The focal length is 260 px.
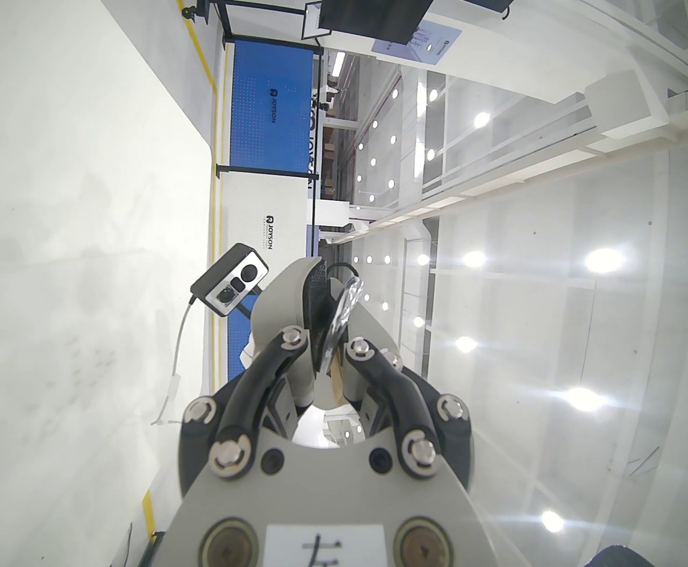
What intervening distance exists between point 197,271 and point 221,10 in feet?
11.27

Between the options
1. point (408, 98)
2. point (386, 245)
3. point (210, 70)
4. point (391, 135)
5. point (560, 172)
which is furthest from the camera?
point (386, 245)

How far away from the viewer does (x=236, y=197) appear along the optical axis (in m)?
3.06

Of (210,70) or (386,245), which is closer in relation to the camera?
(210,70)

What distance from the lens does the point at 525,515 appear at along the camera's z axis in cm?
550.8

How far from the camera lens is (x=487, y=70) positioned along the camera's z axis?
302.3cm

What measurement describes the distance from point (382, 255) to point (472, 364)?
405.7 centimetres

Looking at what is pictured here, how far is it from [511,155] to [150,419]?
640.5cm

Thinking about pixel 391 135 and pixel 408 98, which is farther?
pixel 391 135

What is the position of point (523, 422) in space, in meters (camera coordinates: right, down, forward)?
(4.303, 3.144, 5.583)

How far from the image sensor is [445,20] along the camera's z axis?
7.736 ft

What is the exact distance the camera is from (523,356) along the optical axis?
5.52 meters

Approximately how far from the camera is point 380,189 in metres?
7.67

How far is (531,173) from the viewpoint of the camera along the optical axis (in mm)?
4843

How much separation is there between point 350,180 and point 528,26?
6.12 m

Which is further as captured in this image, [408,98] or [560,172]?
[408,98]

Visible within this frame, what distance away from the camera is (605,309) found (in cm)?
428.7

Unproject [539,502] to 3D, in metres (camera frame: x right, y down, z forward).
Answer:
(4.654, 4.948, 5.287)

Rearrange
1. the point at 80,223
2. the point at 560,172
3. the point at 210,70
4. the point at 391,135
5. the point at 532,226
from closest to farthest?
the point at 80,223, the point at 210,70, the point at 560,172, the point at 532,226, the point at 391,135

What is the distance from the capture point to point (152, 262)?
1.154 ft

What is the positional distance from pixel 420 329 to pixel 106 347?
810.5cm

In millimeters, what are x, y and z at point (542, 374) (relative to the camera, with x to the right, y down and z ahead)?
(4437, 1925, 5243)

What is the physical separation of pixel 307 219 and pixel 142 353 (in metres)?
2.98
